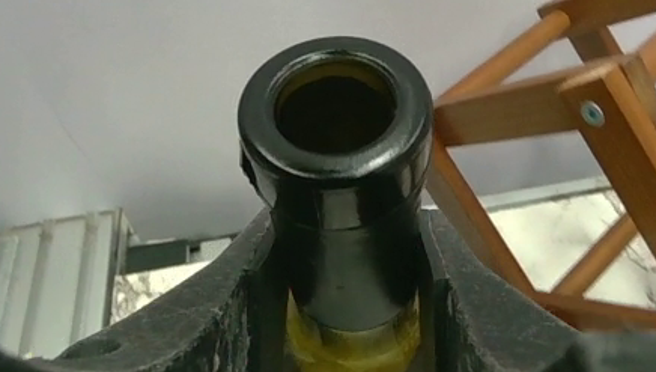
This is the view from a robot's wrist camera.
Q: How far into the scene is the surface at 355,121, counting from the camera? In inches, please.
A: About 4.5 in
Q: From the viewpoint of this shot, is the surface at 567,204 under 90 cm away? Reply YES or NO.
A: YES
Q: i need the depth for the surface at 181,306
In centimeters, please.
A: About 9.3 cm
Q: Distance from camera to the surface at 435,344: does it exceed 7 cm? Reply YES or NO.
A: YES
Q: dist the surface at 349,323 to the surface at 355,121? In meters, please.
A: About 0.041 m
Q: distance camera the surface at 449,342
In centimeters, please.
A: About 9.1 cm
